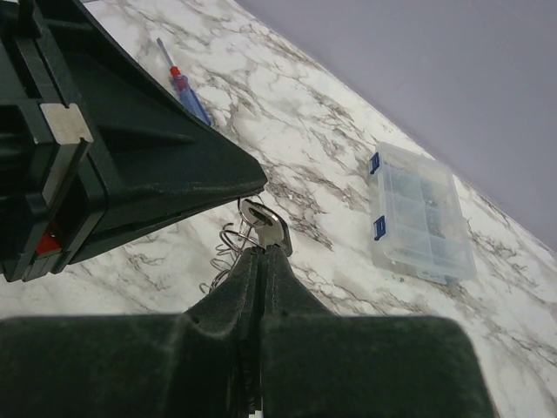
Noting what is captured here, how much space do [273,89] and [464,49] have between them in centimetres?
30.6

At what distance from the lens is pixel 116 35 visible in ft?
1.715

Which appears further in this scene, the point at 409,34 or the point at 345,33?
the point at 345,33

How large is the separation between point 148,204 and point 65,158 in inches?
1.28

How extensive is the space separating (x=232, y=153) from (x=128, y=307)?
249 mm

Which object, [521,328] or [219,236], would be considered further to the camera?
[521,328]

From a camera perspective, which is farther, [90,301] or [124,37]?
[124,37]

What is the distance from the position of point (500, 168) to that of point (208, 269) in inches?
20.79

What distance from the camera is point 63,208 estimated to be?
9.0cm

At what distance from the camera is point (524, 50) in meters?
0.482

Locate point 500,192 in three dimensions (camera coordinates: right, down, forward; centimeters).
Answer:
(39.7, -3.4, 61.0)

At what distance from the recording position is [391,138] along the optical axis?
24.36 inches

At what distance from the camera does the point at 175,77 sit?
1.605ft

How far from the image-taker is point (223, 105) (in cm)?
51.7

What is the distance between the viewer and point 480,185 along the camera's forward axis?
62.3 cm

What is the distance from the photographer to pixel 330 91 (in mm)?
633

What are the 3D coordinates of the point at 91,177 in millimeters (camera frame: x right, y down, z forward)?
(-46, -8, 82)
